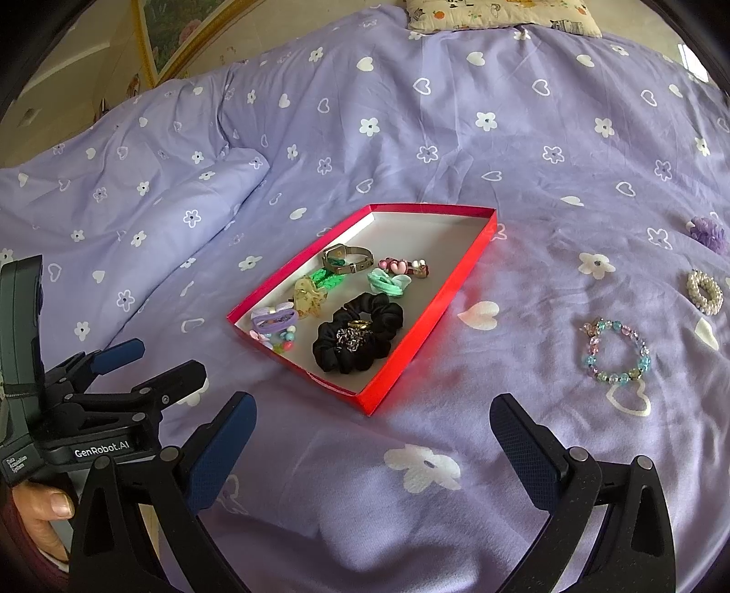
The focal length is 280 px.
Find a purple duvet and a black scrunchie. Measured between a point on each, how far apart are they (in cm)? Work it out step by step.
Purple duvet: pixel (158, 217), depth ≈ 48.7 cm
Black scrunchie: pixel (386, 315), depth ≈ 23.2 cm
Offset across the image ≈ 55.3 cm
Depth offset = 48.7 − 23.2 = 25.5 cm
Straight-line distance = √(offset across the image² + depth offset²) = √(55.3² + 25.5²) = 60.9 cm
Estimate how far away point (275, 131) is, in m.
0.608
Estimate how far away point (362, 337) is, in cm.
22.7
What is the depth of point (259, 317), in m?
0.270
